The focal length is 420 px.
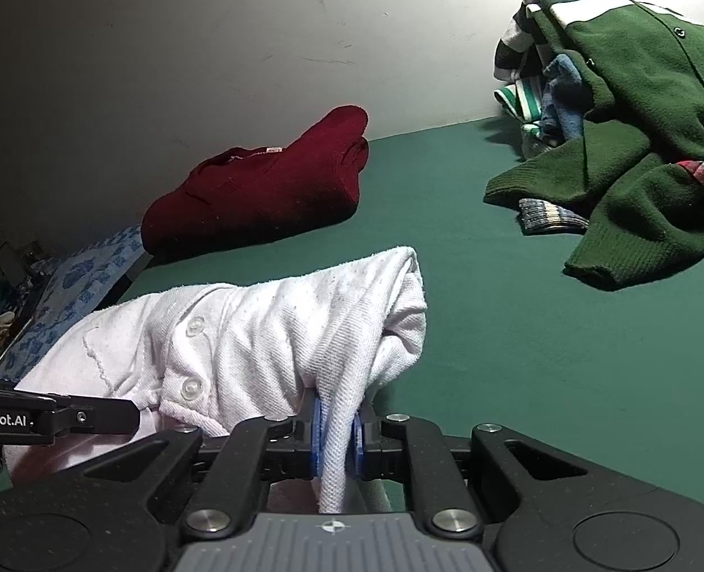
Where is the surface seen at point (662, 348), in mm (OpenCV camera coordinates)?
(184, 36, 198)

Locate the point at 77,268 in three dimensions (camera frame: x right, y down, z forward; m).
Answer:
(-0.490, -0.034, 0.640)

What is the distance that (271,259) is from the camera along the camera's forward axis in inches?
16.20

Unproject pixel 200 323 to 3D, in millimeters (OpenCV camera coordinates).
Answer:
(-66, 16, 175)

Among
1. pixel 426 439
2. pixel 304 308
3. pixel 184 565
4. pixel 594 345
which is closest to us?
pixel 184 565

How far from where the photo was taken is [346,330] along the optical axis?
0.142 meters

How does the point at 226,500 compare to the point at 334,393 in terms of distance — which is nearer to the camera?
the point at 226,500

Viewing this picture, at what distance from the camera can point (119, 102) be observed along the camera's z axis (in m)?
0.605

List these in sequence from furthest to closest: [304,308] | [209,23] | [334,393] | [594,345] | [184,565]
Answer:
[209,23], [594,345], [304,308], [334,393], [184,565]

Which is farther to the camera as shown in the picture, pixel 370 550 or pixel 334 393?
pixel 334 393

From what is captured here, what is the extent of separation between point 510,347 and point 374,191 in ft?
0.873

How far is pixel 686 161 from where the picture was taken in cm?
23.2

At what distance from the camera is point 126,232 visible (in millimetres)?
679

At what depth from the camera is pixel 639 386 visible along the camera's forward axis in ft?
0.618

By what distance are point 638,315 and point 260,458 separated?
247mm

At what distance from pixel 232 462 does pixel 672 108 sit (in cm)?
36.2

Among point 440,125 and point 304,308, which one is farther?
point 440,125

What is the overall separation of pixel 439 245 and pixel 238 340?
225 mm

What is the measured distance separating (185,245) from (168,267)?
0.038 metres

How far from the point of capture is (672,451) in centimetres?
15.3

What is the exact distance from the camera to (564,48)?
323 mm

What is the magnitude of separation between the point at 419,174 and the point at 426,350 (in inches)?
10.10

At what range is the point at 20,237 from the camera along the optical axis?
85.3 centimetres
